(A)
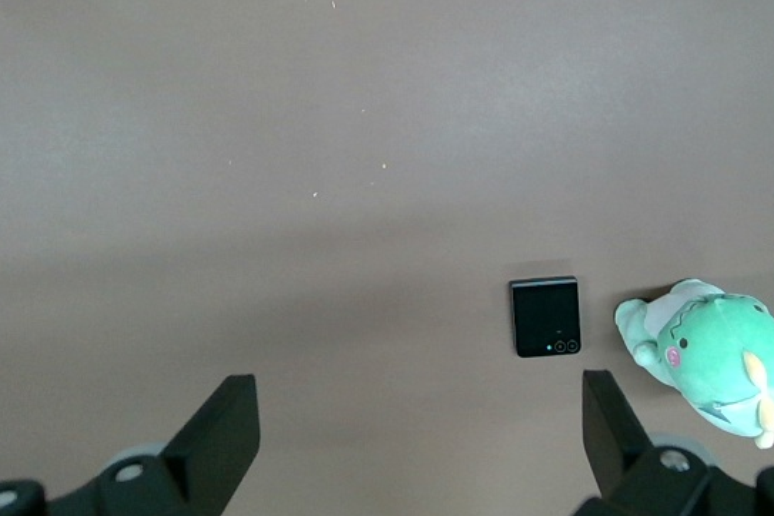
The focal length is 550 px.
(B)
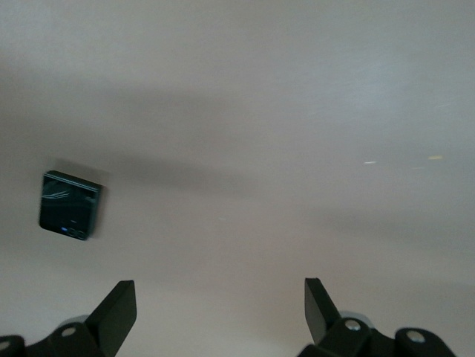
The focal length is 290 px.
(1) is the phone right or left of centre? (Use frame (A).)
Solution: Right
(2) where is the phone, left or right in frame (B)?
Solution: Left
